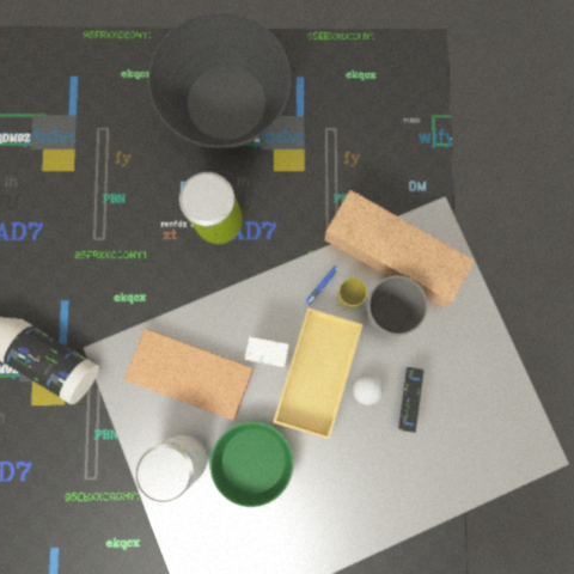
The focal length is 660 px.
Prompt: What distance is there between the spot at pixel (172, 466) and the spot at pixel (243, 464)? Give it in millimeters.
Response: 139 mm

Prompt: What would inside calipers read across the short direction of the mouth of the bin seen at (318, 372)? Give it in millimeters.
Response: 69 mm

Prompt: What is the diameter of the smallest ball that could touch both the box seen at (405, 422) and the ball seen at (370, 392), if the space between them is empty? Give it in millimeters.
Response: 30 mm

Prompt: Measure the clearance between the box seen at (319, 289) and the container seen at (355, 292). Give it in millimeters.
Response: 16 mm

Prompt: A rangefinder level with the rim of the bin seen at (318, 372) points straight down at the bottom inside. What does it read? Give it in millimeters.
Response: 36 mm

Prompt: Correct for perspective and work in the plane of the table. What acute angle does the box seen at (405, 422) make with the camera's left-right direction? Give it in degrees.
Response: 81 deg

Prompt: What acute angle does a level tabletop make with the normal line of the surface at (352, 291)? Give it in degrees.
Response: 89 deg

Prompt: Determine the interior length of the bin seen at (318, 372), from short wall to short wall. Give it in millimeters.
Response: 149 mm

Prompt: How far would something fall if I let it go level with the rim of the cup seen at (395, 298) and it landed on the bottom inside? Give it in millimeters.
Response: 77 mm

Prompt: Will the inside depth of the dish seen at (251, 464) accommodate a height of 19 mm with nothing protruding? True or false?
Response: True

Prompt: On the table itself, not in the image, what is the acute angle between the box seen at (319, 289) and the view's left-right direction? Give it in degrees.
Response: 50 deg

